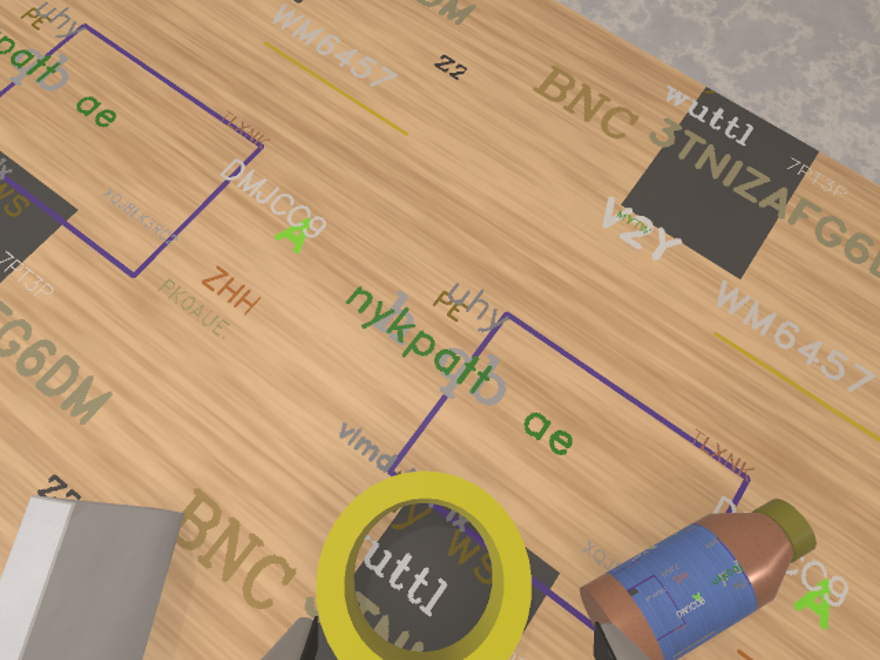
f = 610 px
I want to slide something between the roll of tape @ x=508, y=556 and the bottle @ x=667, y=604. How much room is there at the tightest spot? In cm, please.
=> 3.0cm
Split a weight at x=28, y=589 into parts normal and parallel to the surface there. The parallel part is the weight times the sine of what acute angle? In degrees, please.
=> 0°
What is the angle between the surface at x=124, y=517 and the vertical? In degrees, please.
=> 0°
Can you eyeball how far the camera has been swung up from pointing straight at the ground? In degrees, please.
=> 19°
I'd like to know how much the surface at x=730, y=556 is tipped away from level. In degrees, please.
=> 18°
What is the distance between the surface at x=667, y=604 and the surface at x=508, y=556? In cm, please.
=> 7.8cm
